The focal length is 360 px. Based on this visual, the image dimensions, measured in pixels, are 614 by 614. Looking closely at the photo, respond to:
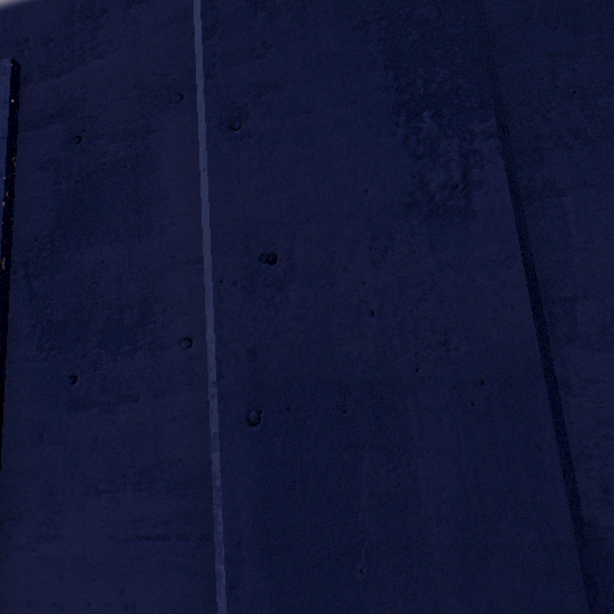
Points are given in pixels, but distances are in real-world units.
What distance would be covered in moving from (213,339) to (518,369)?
34.1 inches

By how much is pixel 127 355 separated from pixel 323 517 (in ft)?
3.06

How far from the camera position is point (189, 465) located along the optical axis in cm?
127

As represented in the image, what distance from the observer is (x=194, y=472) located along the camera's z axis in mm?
1257

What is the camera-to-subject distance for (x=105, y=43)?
1.69 m

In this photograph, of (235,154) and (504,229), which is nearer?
(504,229)

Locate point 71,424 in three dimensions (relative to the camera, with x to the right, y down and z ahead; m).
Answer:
(-0.91, 0.46, 1.37)

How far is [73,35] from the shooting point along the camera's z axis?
1.73 meters

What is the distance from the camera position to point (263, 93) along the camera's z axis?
125cm

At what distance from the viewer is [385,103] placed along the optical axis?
1166 millimetres

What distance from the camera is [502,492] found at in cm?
91

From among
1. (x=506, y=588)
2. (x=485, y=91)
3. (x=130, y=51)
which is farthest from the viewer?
(x=130, y=51)

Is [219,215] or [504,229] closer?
[504,229]

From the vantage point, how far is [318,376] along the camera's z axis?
3.41 feet

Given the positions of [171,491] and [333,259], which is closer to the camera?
[333,259]

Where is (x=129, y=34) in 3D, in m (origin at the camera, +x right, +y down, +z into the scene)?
(-0.80, -1.22, 1.68)

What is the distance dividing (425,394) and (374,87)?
3.15ft

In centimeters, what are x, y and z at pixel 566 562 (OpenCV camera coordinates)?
(63, 62, 86)

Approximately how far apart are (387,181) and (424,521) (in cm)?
96

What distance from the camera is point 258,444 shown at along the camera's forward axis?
1031 mm

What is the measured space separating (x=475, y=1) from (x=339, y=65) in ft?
1.50

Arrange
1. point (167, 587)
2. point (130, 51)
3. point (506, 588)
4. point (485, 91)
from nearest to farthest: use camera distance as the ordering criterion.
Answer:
point (506, 588) < point (485, 91) < point (167, 587) < point (130, 51)

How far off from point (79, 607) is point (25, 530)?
0.35 meters
